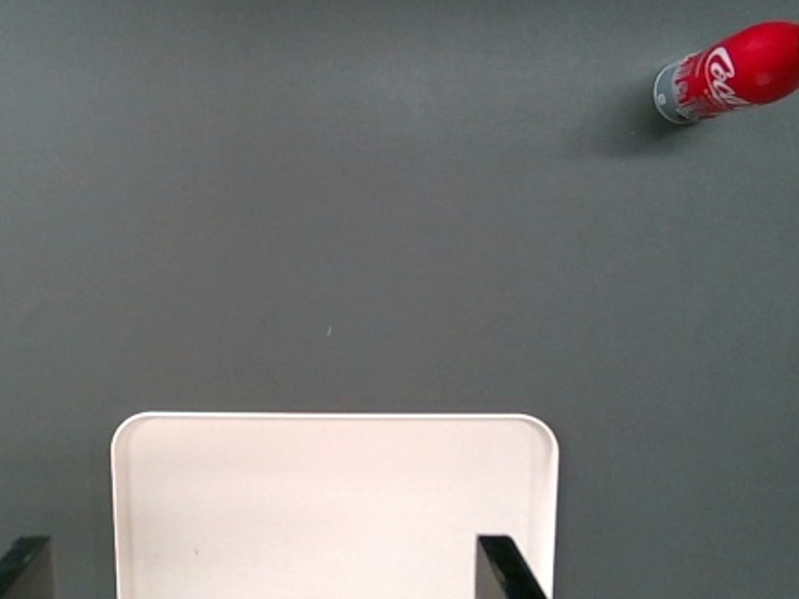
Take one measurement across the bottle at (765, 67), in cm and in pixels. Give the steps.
Actual size: about 5.1 cm
Endpoints: (747, 28), (780, 98)
Apparent size = sqrt((780 - 747)^2 + (98 - 28)^2) = 77 px
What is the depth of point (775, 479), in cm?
59.6
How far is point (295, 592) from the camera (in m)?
0.613
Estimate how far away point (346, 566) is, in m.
0.609
